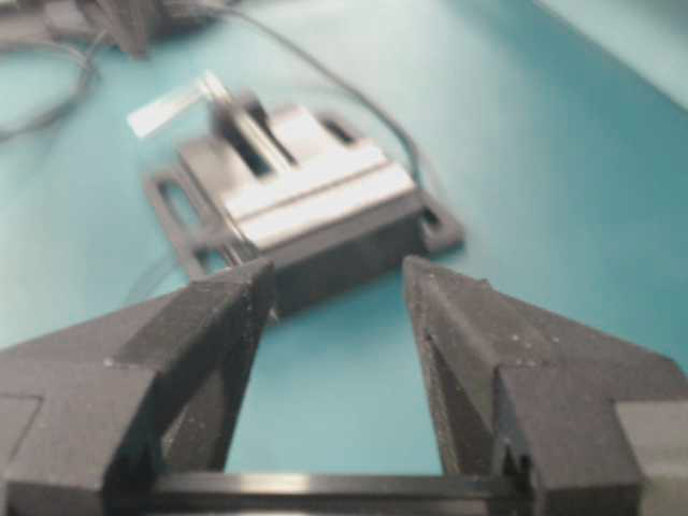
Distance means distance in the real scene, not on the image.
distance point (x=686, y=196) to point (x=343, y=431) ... 0.27 meters.
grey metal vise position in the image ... (x=311, y=203)
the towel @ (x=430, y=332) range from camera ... Towel not found.
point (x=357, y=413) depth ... 0.35 meters.
